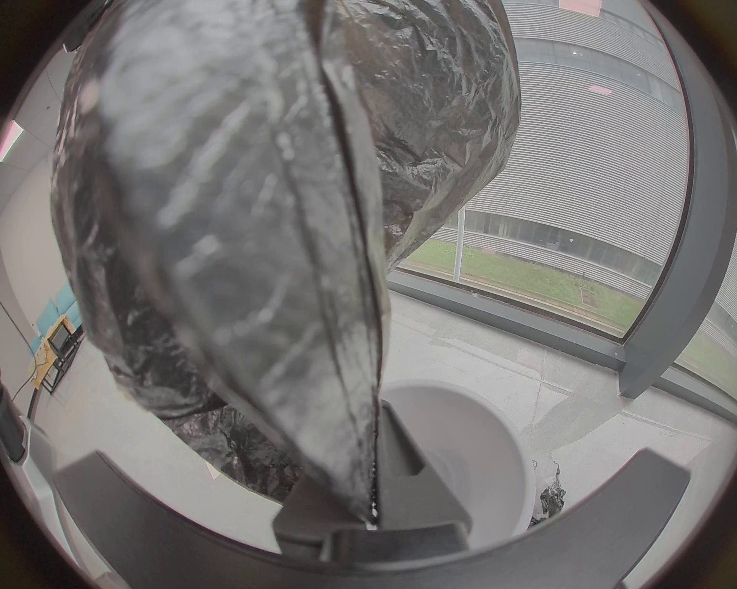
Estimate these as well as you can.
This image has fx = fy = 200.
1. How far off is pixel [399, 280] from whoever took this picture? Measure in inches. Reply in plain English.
Pixel [399, 280] appears at a camera distance of 28 inches.
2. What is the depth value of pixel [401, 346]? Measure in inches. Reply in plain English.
From the lens, pixel [401, 346] is about 21 inches away.
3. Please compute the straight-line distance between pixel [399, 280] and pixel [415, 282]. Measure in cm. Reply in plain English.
The direct distance between pixel [399, 280] and pixel [415, 282] works out to 6 centimeters.
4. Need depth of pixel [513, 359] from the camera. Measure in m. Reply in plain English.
From the viewpoint of this photo, pixel [513, 359] is 0.43 meters away.
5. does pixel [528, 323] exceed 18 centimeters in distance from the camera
Yep
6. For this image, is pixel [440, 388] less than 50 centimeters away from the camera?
Yep
